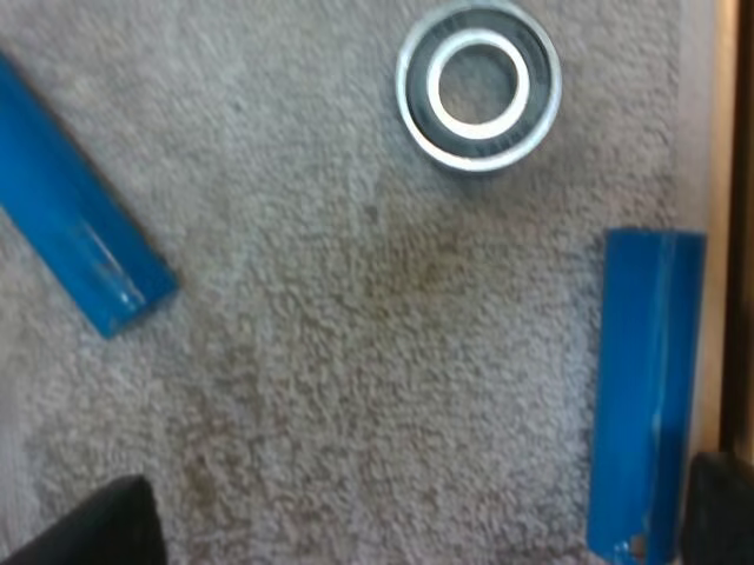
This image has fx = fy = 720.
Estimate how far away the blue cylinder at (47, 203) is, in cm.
13.2
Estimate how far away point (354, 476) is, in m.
0.15
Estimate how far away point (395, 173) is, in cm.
13.9
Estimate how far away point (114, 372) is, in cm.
14.6
